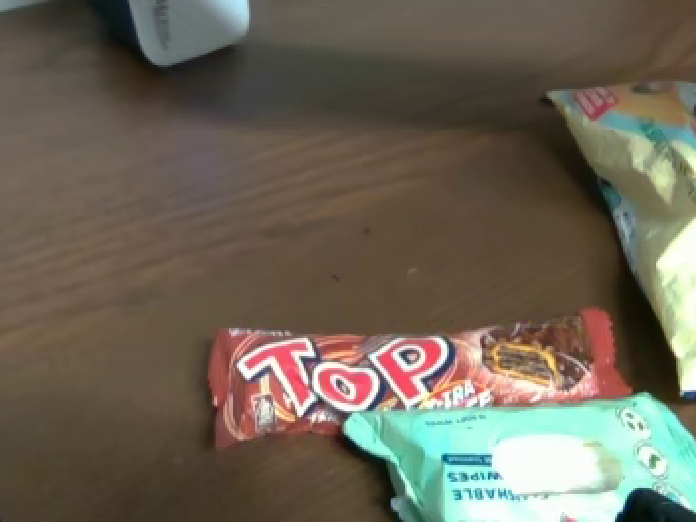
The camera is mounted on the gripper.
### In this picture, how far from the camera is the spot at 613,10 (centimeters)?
Around 55.8 cm

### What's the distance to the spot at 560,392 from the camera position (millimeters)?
Around 258 mm

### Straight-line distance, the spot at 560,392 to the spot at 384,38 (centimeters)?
Around 32.9 cm

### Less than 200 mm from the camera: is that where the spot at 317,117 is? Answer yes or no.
No

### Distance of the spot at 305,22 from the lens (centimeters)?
Around 50.8 cm

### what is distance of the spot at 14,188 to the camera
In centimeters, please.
Around 34.6 cm

